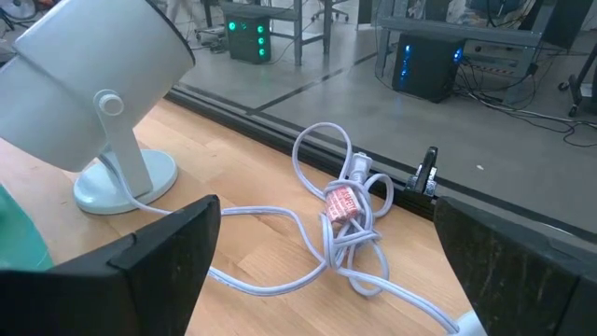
depth of point (251, 74)
Report lengths in m. Round it. Just the number.
3.1
camera distance: point (349, 14) less than point (64, 155)? Reply YES or NO.
NO
Based on this photo, what's the distance between point (349, 14) and point (534, 213) in m? Round it. Just the number.
3.0
